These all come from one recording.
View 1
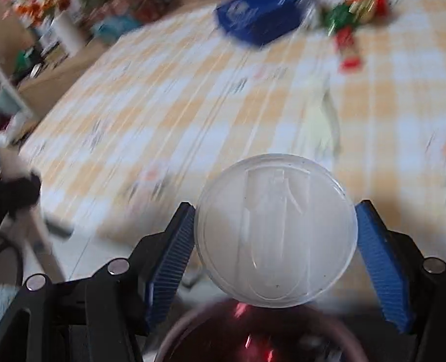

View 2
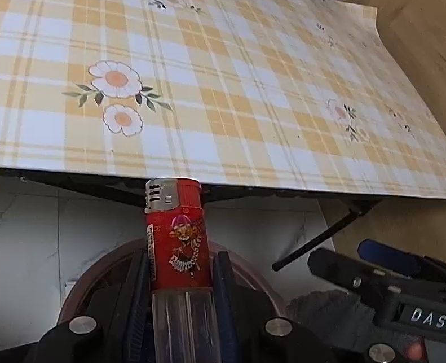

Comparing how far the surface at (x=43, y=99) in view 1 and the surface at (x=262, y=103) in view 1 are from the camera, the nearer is the surface at (x=262, y=103) in view 1.
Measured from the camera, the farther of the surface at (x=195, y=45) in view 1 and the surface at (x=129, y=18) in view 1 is the surface at (x=129, y=18) in view 1.
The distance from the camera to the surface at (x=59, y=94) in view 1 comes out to 126.1 centimetres.
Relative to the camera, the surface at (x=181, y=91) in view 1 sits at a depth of 38.7 centimetres.
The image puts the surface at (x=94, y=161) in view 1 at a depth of 36.8 centimetres.
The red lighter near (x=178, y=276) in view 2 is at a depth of 11.5 centimetres.
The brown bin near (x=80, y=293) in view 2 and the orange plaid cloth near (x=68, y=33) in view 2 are 22.6 centimetres apart.
